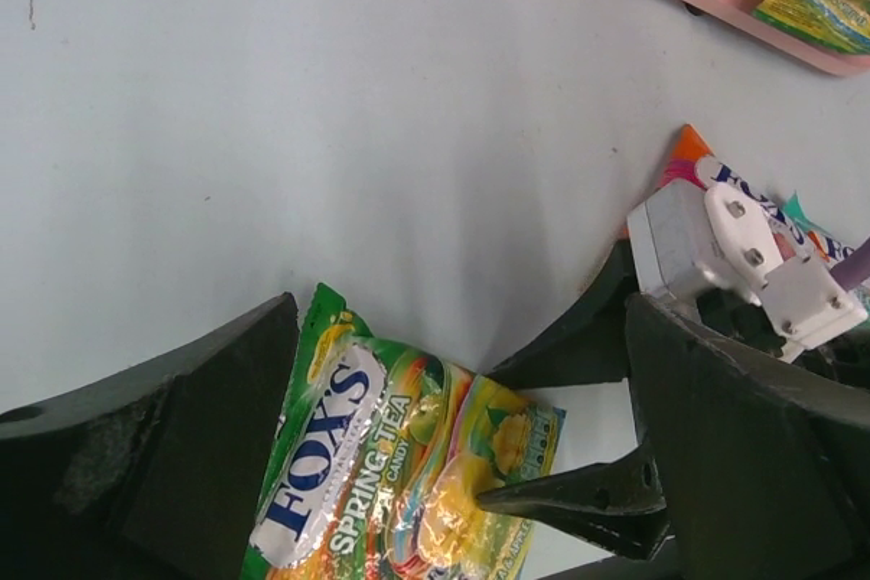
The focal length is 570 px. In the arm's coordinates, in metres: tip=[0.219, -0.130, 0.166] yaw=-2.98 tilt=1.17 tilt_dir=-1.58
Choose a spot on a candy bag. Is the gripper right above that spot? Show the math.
Candy bag: pixel (393, 436)
Spot straight below the gripper: (361, 342)
Gap right in the picture ≈ 0.016 m
Gap up in the picture ≈ -0.043 m
Picture right, in the arm's axes = (cos(yaw), sin(yaw)) = (cos(-2.98), sin(-2.98)) = (-0.987, -0.161)
Picture up, in the arm's axes = (-sin(yaw), cos(yaw)) = (0.161, -0.987)
Move = gap right × picture right + gap up × picture up = 0.016 × (-0.987, -0.161) + (-0.043) × (0.161, -0.987) = (-0.023, 0.040) m
Target = tip + move = (0.219, -0.130) + (-0.023, 0.040) = (0.196, -0.090) m
Distance to move = √((-0.023)² + 0.040²) = 0.046 m
Lined up (within 0.02 m)? 0.046 ≥ 0.02, so no
